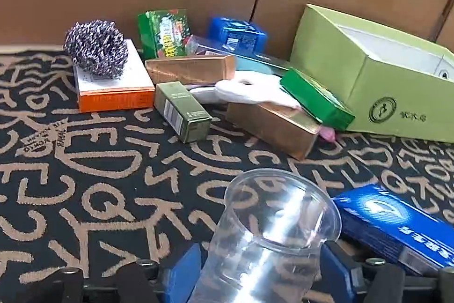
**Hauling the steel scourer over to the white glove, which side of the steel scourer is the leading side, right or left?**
right

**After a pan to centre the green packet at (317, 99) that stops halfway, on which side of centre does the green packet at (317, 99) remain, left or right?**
right

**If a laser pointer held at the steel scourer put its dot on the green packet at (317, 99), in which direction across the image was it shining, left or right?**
right

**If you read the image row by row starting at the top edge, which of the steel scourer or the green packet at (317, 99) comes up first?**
the steel scourer

